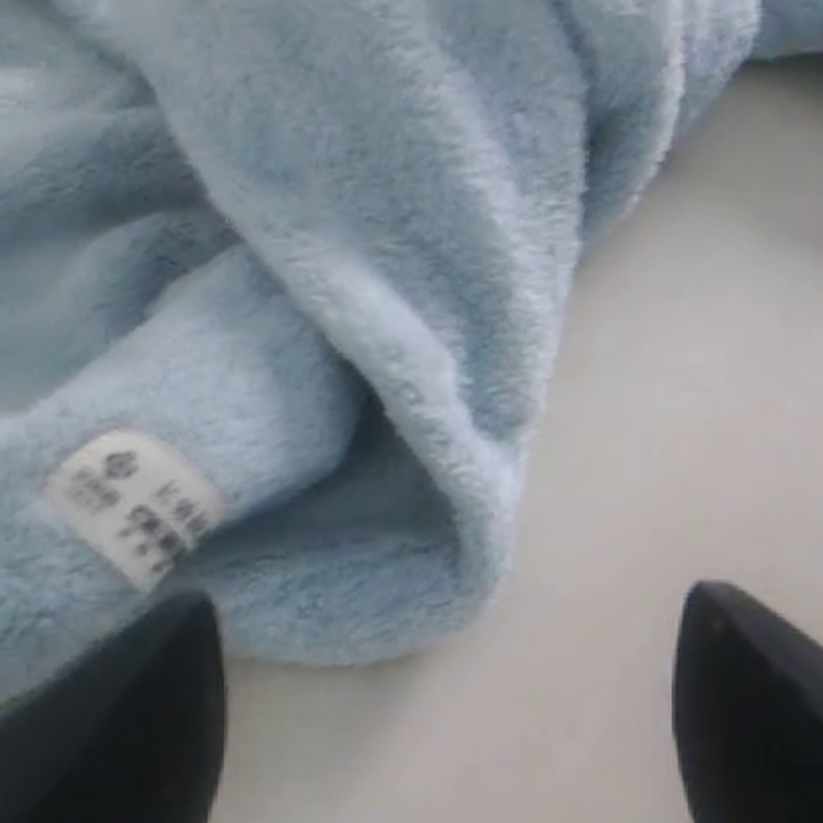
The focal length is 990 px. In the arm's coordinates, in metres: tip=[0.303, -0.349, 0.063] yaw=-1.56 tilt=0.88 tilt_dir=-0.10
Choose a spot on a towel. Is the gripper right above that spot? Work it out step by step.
Towel: at (192, 283)
Spot straight below the gripper: (398, 817)
Offset right in the picture ~ -0.051 m
Offset up in the picture ~ 0.105 m
Picture right, in the arm's axes = (cos(yaw), sin(yaw)) = (cos(-1.56), sin(-1.56)) = (0.011, -1.000)
Picture up, in the arm's axes = (-sin(yaw), cos(yaw)) = (1.000, 0.011)
Move = offset right * picture right + offset up * picture up = -0.051 * (0.011, -1.000) + 0.105 * (1.000, 0.011) = (0.104, 0.052) m
Goal = tip + move = (0.303, -0.349) + (0.104, 0.052) = (0.407, -0.297) m
Distance to move = sqrt(0.104**2 + 0.052**2) = 0.116 m
Lined up (within 0.02 m)? 0.116 >= 0.02, so no
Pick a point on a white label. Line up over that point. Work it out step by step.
White label: at (134, 499)
Spot straight below the gripper: (398, 817)
Offset right in the picture ~ -0.053 m
Offset up in the picture ~ 0.047 m
Picture right, in the arm's axes = (cos(yaw), sin(yaw)) = (cos(-1.56), sin(-1.56)) = (0.011, -1.000)
Picture up, in the arm's axes = (-sin(yaw), cos(yaw)) = (1.000, 0.011)
Move = offset right * picture right + offset up * picture up = -0.053 * (0.011, -1.000) + 0.047 * (1.000, 0.011) = (0.046, 0.054) m
Goal = tip + move = (0.303, -0.349) + (0.046, 0.054) = (0.349, -0.295) m
Distance to move = sqrt(0.046**2 + 0.054**2) = 0.071 m
Already lined up (within 0.02 m)? 0.071 >= 0.02, so no
